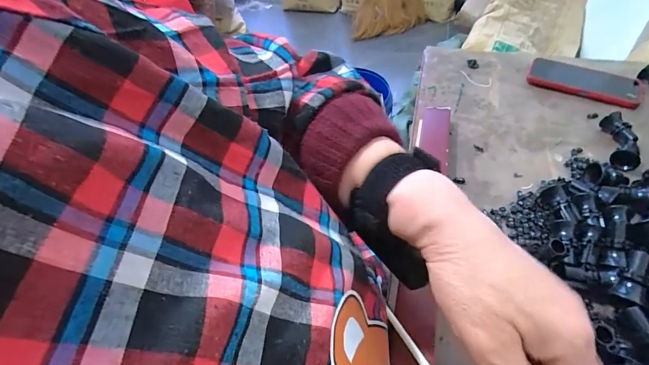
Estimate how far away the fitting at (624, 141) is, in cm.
46.4
